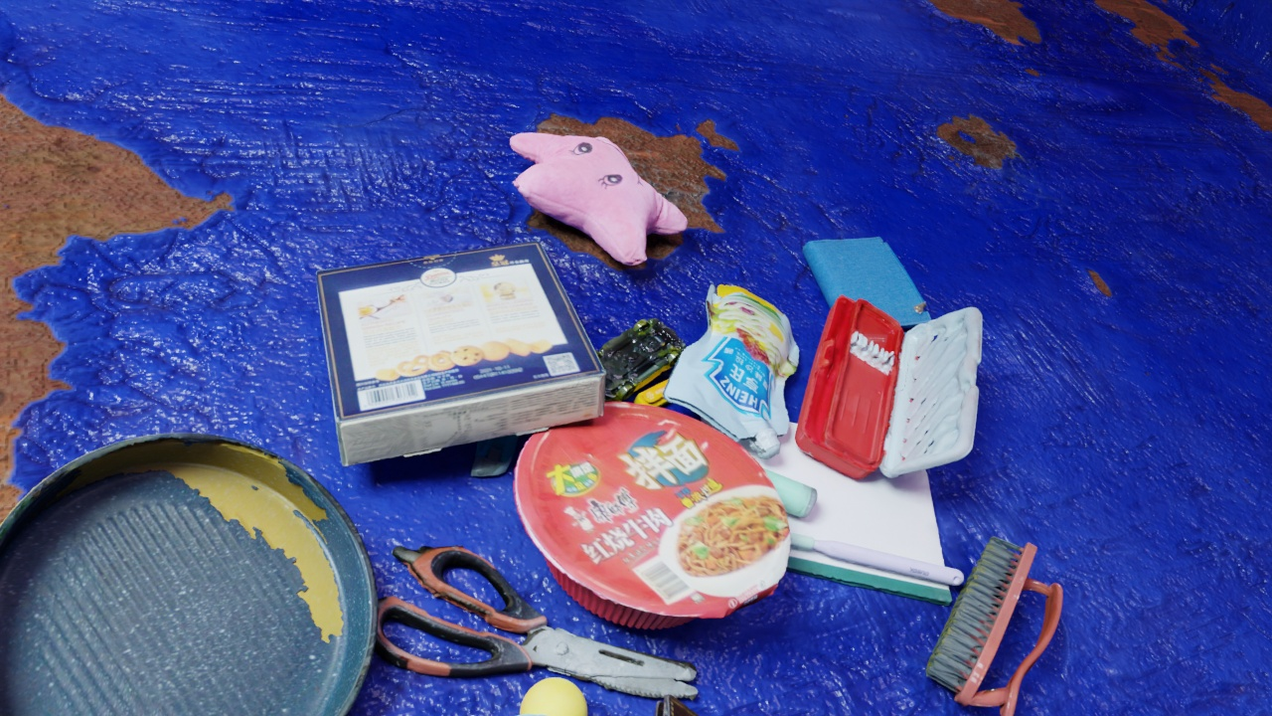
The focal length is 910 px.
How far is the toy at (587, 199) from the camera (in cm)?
88.0
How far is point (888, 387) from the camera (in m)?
0.771
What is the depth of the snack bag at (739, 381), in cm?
79.2
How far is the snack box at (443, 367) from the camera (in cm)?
67.1
